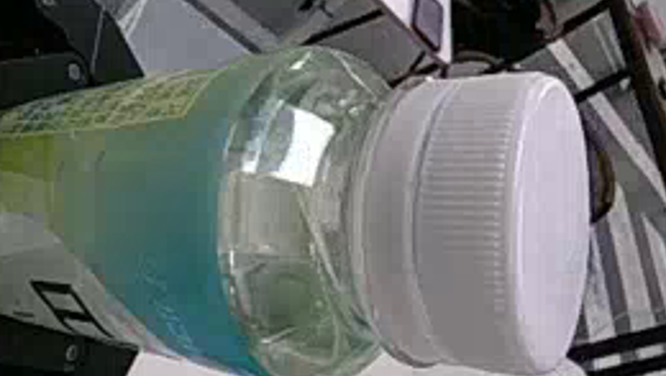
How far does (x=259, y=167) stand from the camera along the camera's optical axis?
0.079 meters

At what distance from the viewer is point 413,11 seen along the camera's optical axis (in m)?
1.071

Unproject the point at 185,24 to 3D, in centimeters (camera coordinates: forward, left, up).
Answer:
(35.1, 8.7, 9.9)

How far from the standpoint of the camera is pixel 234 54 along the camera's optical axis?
0.367 metres

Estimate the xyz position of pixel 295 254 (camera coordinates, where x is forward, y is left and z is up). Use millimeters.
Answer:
(79, 5, -9)

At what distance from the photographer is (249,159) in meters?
0.079

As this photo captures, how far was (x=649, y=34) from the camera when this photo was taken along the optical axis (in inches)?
66.52

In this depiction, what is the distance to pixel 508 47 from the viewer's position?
1.634 meters

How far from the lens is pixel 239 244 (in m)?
0.078

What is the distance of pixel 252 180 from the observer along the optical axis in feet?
0.258

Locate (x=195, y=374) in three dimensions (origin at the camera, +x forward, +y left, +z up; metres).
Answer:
(0.339, 0.081, -0.112)

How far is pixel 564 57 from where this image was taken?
4.853 meters
